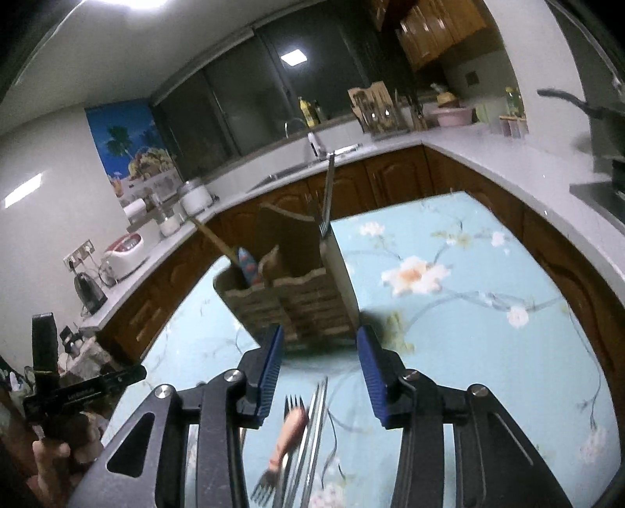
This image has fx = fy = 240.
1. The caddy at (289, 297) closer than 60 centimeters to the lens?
yes
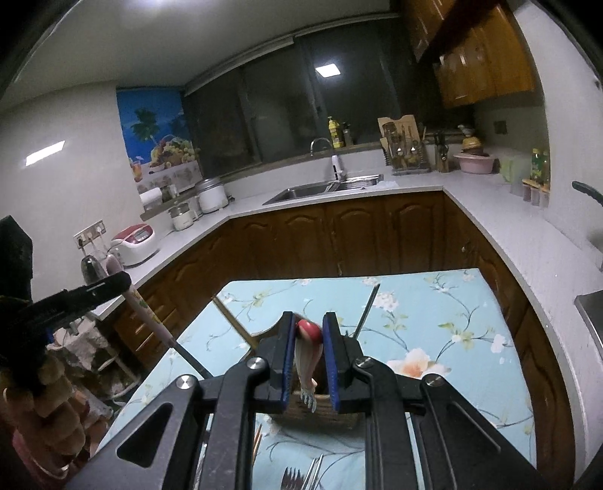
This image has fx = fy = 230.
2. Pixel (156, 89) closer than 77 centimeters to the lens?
no
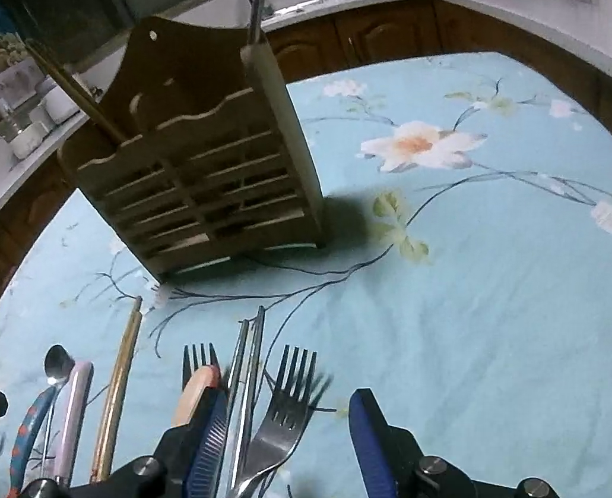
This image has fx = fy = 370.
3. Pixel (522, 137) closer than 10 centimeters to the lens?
no
